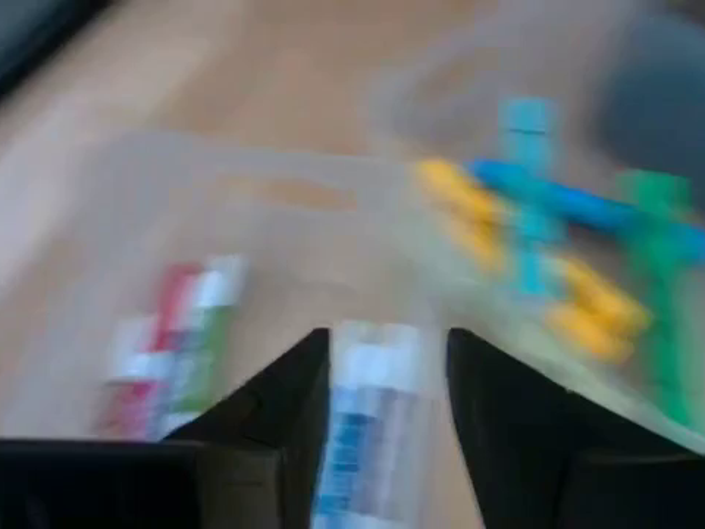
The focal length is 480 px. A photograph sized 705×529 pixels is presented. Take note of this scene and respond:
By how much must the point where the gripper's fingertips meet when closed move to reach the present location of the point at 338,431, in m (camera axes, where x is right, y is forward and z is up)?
(-0.012, 0.082, -0.048)

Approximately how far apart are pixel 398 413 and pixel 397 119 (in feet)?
0.60

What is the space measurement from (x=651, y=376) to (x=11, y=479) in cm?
22.3

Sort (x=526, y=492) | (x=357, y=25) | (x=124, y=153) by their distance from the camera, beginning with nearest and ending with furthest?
(x=526, y=492) → (x=124, y=153) → (x=357, y=25)

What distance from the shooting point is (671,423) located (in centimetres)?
18.5

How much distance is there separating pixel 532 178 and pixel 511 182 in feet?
0.04

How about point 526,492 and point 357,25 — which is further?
point 357,25

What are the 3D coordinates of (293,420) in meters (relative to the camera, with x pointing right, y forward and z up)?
(-0.008, 0.065, -0.022)

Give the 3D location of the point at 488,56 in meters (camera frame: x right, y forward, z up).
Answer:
(0.093, 0.331, 0.143)

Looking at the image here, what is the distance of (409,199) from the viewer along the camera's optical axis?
262mm

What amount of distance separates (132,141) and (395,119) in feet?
0.54

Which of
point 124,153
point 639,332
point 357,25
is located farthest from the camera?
point 357,25

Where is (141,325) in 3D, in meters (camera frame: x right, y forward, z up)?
(-0.099, 0.219, -0.029)

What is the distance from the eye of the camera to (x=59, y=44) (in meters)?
0.34

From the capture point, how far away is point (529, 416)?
2.67 inches

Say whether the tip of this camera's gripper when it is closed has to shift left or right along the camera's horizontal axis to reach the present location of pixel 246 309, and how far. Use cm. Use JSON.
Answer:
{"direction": "left", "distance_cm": 5.9}

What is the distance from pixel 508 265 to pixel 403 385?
0.232 ft

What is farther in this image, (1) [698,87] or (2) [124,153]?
(2) [124,153]

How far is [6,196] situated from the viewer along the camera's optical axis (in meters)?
0.27

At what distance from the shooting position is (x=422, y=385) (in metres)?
0.21

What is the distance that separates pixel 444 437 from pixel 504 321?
5.6 centimetres

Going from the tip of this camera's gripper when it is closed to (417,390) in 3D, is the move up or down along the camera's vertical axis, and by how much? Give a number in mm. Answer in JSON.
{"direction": "down", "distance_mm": 36}

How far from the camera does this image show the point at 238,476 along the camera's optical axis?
0.143ft

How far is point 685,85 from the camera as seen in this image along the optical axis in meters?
0.22

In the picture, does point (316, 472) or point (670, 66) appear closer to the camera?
point (316, 472)

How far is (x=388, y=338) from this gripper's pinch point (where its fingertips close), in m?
0.11

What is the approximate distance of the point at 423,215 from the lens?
245 mm
